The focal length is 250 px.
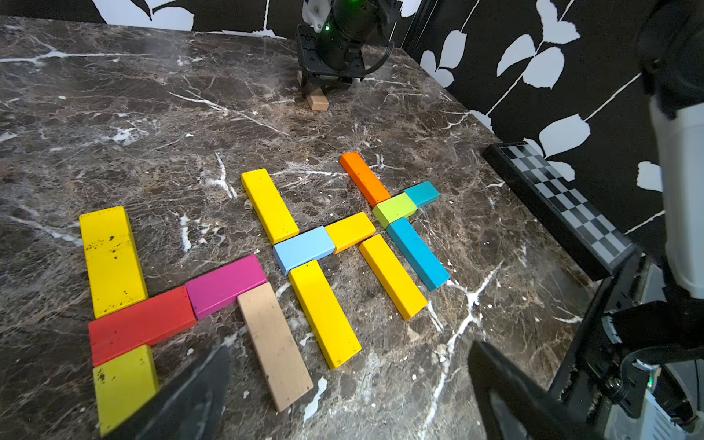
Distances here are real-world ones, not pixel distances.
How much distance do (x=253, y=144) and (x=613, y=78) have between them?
69.5cm

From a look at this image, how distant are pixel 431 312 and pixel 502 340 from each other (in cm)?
9.5

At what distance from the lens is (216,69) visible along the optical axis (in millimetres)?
405

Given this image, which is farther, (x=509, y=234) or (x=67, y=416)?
(x=509, y=234)

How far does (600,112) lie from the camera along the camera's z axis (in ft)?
1.69

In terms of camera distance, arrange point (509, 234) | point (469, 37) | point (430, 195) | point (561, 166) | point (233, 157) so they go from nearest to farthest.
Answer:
point (233, 157) → point (430, 195) → point (509, 234) → point (561, 166) → point (469, 37)

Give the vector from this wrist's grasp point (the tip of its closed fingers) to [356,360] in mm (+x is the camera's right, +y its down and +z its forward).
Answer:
(10, 77, 133)

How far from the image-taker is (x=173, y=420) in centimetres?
6.7

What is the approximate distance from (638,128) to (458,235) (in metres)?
0.46

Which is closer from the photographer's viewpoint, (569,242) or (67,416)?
(67,416)

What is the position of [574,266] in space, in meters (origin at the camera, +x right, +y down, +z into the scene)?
(0.387, 0.085, 0.416)

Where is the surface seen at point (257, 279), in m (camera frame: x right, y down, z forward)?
(-0.081, 0.057, 0.226)

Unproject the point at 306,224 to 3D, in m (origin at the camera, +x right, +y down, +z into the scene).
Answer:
(-0.047, 0.013, 0.295)

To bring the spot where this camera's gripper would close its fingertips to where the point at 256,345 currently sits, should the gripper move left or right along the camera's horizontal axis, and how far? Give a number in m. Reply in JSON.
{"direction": "left", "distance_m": 0.072}

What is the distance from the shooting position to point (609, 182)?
53.3cm

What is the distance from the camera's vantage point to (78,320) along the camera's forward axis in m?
0.18

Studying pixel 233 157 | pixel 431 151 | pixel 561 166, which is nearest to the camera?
pixel 233 157

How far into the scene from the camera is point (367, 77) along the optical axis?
56.9cm

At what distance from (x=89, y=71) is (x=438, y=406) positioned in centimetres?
54.4

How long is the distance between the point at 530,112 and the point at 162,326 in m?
0.79

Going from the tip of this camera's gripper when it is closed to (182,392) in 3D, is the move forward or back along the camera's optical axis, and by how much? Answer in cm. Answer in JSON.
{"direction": "back", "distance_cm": 2.5}

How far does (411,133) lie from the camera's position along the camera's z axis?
0.49 metres

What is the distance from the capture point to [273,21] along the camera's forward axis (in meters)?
0.55

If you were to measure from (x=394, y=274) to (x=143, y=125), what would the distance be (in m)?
0.34

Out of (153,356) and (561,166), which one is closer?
(153,356)

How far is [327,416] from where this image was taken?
198 mm

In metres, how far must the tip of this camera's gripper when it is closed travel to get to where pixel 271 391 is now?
0.13
